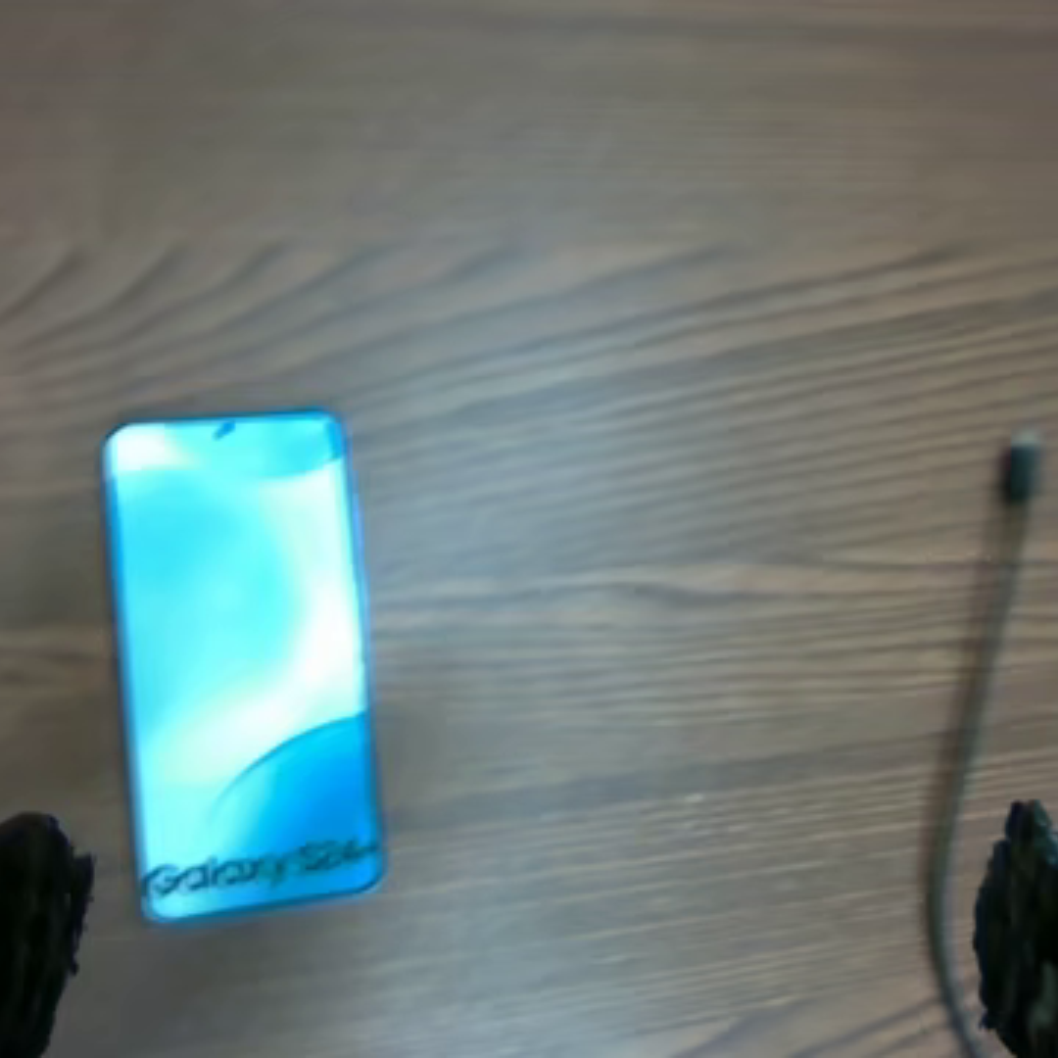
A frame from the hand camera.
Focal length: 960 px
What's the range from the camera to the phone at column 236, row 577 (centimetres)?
It's about 30 centimetres away.
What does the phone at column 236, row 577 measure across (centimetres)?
About 7 centimetres.
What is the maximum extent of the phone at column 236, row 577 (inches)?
It comes to about 6 inches.
